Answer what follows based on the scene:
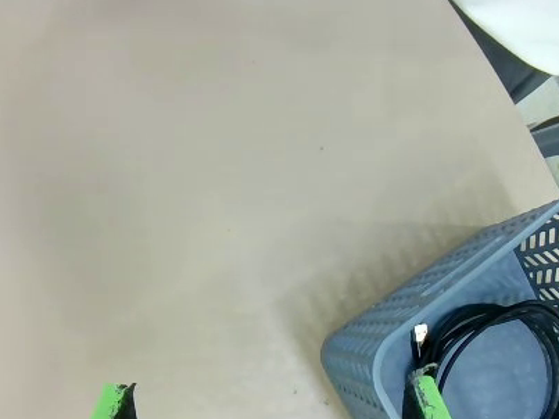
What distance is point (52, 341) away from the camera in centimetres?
31.9

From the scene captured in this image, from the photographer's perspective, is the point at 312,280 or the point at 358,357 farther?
the point at 312,280

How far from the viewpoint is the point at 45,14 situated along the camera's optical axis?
1.185 feet

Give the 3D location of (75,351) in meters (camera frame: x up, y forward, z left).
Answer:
(-0.098, 0.322, 0.143)

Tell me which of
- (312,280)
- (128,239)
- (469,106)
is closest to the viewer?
(128,239)

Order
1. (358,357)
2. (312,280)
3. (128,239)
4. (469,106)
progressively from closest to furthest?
1. (358,357)
2. (128,239)
3. (312,280)
4. (469,106)

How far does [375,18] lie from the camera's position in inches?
16.84

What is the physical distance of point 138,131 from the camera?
36.1cm

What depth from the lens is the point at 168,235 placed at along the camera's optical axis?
0.35 metres

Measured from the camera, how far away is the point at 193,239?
0.36m

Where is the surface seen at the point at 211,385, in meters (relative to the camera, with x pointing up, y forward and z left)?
(-0.124, 0.339, 0.048)

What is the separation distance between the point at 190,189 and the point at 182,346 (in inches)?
4.45

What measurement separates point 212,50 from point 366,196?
0.17 meters

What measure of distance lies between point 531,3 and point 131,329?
0.44 meters

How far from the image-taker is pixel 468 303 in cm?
39.4

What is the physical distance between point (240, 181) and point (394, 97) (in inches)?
6.06

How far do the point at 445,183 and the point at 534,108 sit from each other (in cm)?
135.5

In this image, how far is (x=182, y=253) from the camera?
1.155 feet

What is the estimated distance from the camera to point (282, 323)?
35.9cm

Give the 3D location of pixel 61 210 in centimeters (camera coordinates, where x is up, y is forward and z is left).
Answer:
(0.1, 33.8, 15.6)

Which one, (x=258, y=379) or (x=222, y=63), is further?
(x=222, y=63)

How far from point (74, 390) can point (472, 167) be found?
0.37 metres

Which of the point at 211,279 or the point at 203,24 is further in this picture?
the point at 203,24
